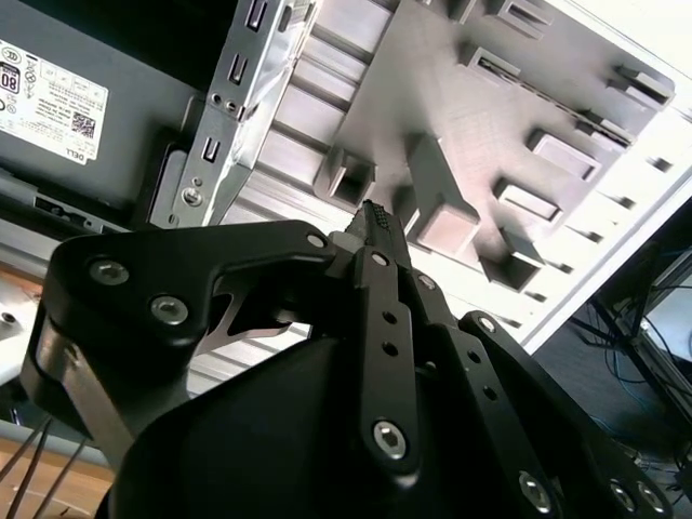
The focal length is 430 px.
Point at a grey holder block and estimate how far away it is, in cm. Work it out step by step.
Position in the image: (544, 145)
Opposite edges: (530, 137), (596, 173)
Apparent size = √((596 − 530)² + (173 − 137)²) = 75 px
Physical size ≈ 6.2 cm
Depth = focal length × physical size / apparent size = 430 × 6.2 / 75 = 35.5 cm
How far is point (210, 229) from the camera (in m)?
0.10
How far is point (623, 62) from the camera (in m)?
0.31
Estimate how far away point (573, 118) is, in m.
0.34
